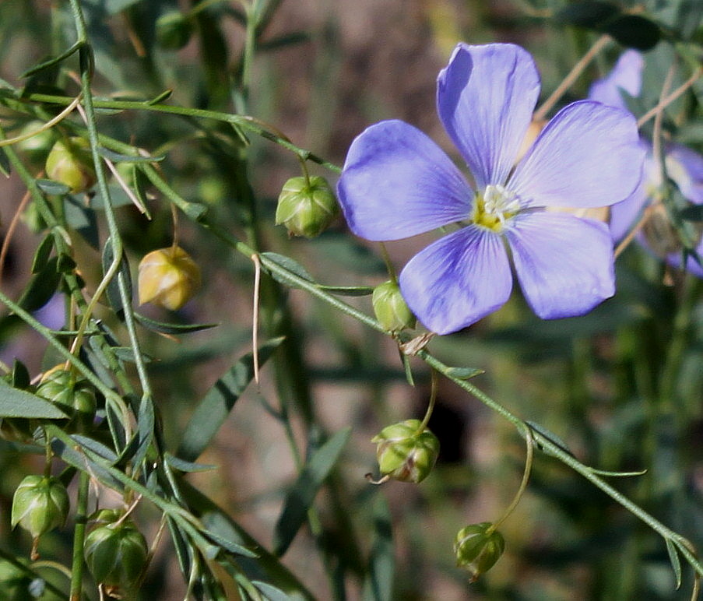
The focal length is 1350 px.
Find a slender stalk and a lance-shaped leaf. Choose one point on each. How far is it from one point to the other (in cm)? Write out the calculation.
Slender stalk: at (571, 77), depth: about 15.2 cm
Lance-shaped leaf: at (219, 403), depth: about 13.4 cm
Gap in the image plane: about 5.2 cm
Depth gap = 15.2 - 13.4 = 1.8 cm
Distance = sqrt(gap in the image plane^2 + depth gap^2) = sqrt(5.2^2 + 1.8^2) = 5.5 cm
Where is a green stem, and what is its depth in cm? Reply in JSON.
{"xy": [521, 483], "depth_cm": 12.0}
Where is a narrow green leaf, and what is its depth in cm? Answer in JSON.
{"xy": [306, 490], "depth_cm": 14.5}
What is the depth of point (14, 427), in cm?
11.9
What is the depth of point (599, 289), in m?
0.121
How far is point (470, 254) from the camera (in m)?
0.126
